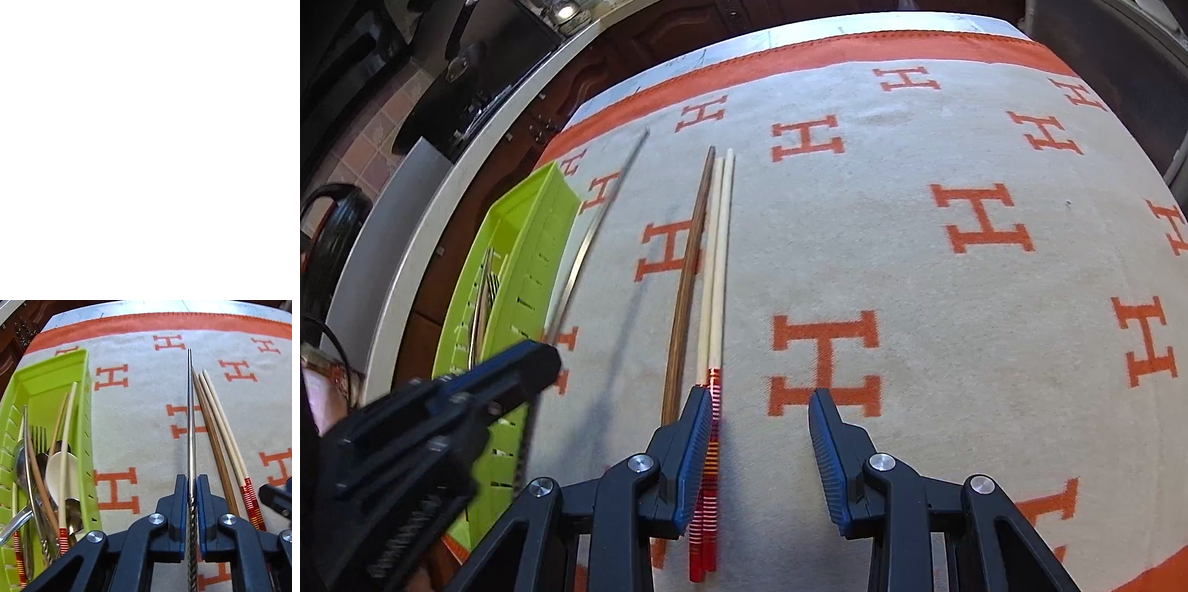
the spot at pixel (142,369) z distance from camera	25 cm.
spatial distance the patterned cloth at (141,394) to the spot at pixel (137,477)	10 cm.
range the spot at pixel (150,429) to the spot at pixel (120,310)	32 cm.
